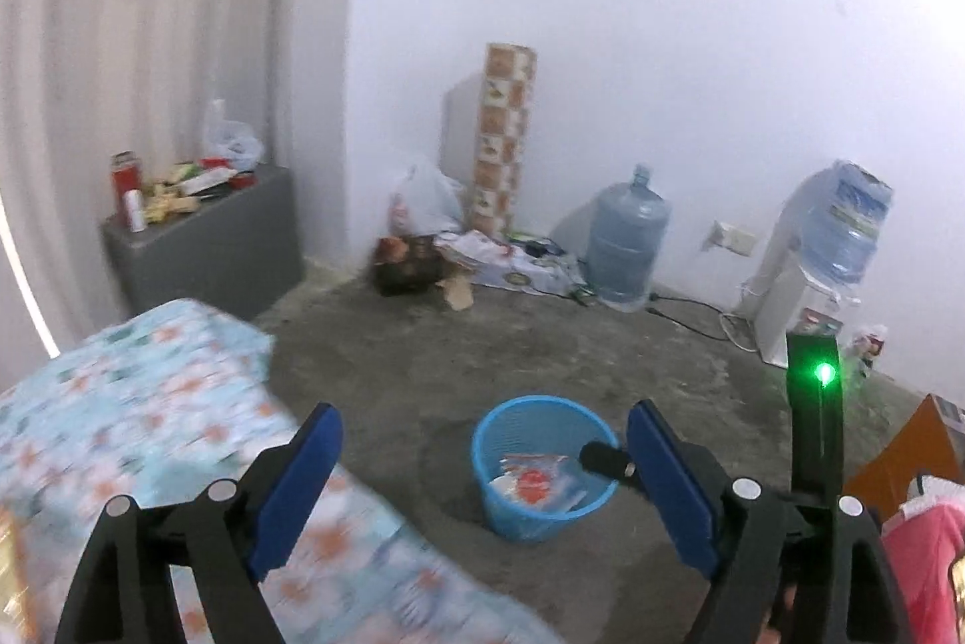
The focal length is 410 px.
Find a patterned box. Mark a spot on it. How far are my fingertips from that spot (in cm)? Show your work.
Where the fingertips would meet: at (486, 411), depth ≈ 13.1 cm
Patterned box: at (511, 64), depth ≈ 119.9 cm
Forward = object depth - fingertip depth = 119.9 - 13.1 = 106.8 cm
Right of the fingertips ≈ 8.0 cm
Down from the fingertips ≈ -82.6 cm
Distance = sqrt(forward^2 + right^2 + down^2) = sqrt(106.8^2 + 8.0^2 + (-82.6)^2) = 135.3 cm
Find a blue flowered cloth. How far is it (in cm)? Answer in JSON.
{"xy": [163, 407], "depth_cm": 29.9}
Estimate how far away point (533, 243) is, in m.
1.53
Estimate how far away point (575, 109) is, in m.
1.31
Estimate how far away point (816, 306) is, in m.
1.05
